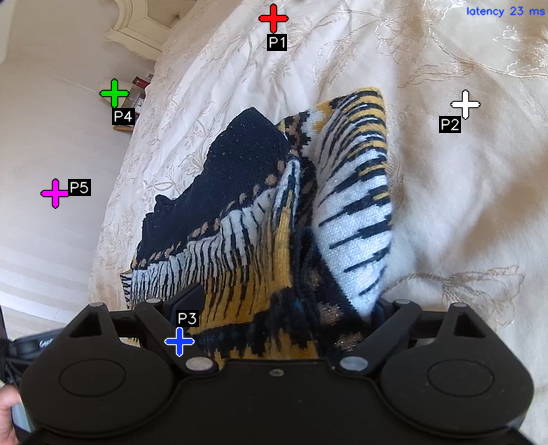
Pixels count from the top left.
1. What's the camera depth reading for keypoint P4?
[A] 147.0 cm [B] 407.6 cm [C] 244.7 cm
A
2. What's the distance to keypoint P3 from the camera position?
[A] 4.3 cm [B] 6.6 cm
B
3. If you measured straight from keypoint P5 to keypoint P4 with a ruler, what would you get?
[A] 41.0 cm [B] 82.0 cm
B
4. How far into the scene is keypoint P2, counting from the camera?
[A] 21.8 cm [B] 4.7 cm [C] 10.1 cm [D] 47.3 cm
C
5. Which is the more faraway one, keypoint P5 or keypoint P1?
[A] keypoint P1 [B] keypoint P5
B
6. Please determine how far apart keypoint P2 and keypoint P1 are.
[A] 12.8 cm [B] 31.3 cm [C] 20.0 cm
B
